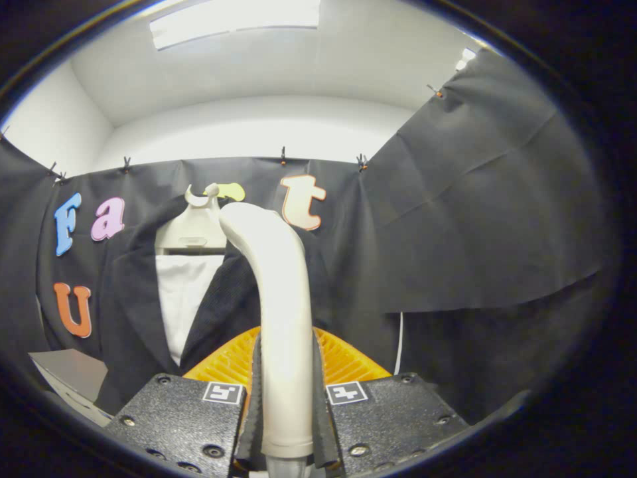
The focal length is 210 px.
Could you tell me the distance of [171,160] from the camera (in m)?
0.71

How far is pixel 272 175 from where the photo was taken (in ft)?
2.73

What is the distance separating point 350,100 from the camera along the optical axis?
123.0 cm

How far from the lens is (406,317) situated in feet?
2.34

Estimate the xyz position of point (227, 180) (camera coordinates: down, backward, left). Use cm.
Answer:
(-26.8, -76.6, 35.2)

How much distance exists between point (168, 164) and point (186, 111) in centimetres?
64.5

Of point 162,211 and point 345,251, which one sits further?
point 345,251

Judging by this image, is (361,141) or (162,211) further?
(361,141)

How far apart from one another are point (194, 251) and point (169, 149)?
916 mm

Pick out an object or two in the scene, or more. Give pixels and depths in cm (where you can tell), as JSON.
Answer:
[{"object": "dark jacket", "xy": [139, 298], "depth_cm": 19.4}, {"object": "grey board", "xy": [71, 375]}, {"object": "pale hanger", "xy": [193, 230]}, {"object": "garment steamer", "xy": [278, 292]}, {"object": "white shirt", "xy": [181, 298], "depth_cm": 22.3}]

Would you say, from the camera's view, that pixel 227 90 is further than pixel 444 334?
Yes

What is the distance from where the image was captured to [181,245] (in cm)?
25.8

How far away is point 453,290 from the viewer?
1.516ft

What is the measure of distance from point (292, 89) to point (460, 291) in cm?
162.1

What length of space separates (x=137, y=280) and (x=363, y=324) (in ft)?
2.48

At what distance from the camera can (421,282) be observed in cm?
58.3

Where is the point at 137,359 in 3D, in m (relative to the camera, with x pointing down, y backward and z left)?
(0.189, -0.156, 0.234)

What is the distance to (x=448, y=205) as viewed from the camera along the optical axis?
488 millimetres
